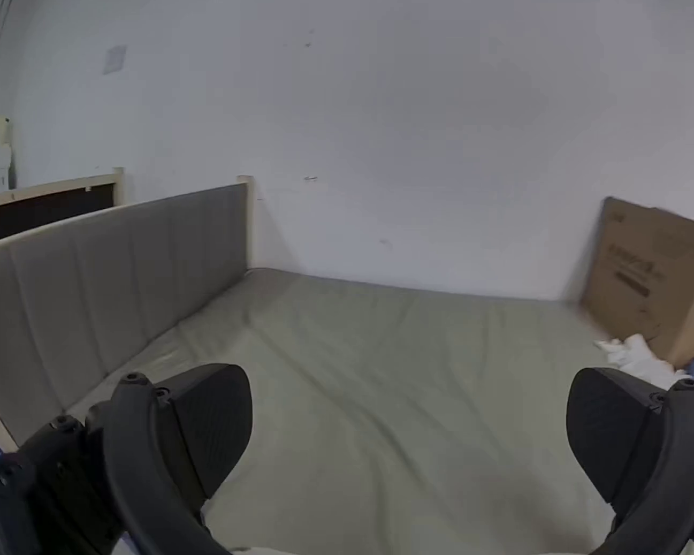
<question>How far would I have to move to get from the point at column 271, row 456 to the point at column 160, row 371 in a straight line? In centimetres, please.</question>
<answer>36.0 cm</answer>
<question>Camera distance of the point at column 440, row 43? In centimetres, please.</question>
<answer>86.8 cm</answer>
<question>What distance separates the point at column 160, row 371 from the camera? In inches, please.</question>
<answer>25.8 in</answer>
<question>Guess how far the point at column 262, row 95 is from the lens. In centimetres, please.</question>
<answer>108.7 cm</answer>
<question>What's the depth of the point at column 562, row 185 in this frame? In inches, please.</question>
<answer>38.0 in</answer>
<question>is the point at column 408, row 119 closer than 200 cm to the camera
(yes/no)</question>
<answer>yes</answer>
